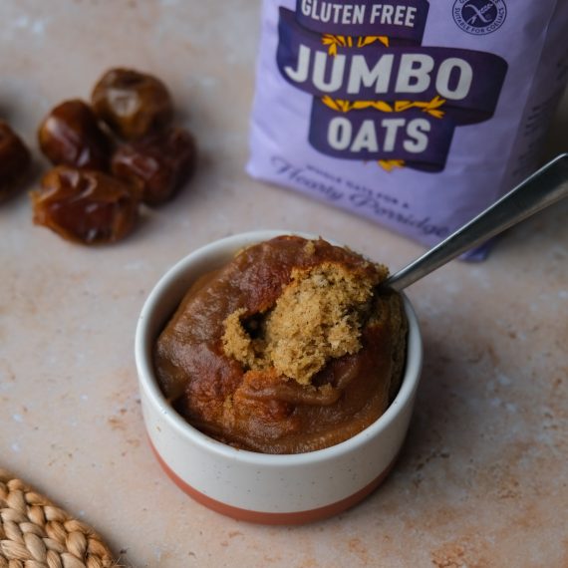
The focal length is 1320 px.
distance from camera to point (506, 446) - 474 millimetres
sensor-to-point (312, 164) distance - 536 millimetres
the white ceramic ramekin or the pile of dates farther away - the pile of dates
camera-to-point (36, 102) distance - 593 millimetres
camera-to-point (251, 0) distance - 640 millimetres
d(the white ceramic ramekin near (251, 468), the pile of dates near (110, 158)) - 192 millimetres
